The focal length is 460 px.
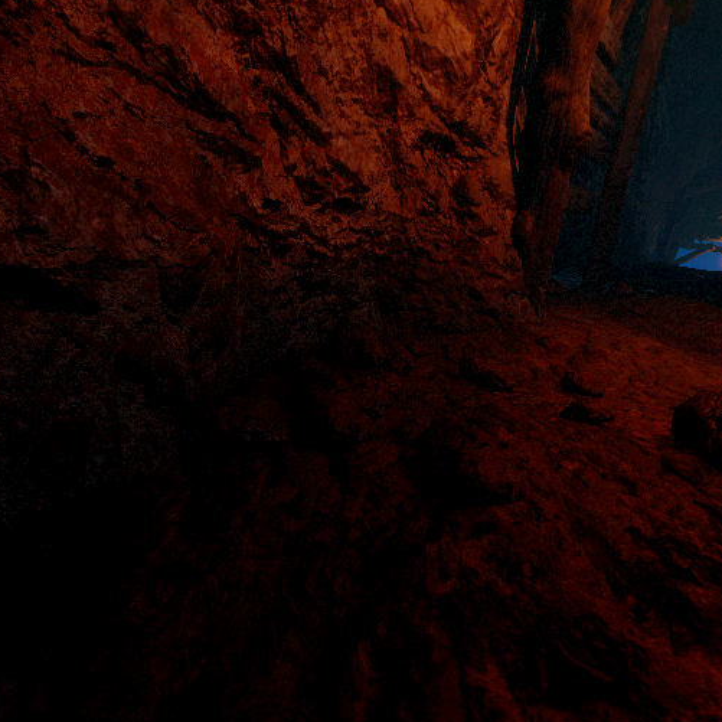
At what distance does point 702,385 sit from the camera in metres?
2.35

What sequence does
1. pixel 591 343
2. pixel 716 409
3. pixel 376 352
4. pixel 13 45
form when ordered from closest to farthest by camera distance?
pixel 13 45
pixel 716 409
pixel 376 352
pixel 591 343

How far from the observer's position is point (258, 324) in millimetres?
2115

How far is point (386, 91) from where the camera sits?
2.31 metres

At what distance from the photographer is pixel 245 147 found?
6.08ft

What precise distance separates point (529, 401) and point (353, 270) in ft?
4.01

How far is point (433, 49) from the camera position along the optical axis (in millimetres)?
2356

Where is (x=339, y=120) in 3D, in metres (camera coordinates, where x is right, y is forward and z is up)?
(-0.10, 2.18, 1.17)

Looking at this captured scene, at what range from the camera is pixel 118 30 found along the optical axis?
128 centimetres

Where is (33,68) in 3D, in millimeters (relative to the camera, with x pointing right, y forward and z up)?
(-805, 1126, 725)

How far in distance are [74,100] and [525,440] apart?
162 centimetres

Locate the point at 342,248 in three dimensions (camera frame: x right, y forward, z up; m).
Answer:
(-0.10, 2.46, 0.61)

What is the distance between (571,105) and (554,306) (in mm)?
1740

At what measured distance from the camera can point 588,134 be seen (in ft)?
8.59

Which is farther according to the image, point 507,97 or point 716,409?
point 507,97

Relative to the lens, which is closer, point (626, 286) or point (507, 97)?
point (507, 97)

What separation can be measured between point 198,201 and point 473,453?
4.13 ft

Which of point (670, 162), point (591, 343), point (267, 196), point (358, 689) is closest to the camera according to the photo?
point (358, 689)

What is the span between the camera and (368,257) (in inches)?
103

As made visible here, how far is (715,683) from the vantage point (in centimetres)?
72

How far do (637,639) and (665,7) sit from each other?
5732mm

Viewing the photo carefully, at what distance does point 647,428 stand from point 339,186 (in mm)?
1743

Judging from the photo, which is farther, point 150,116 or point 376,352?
point 376,352
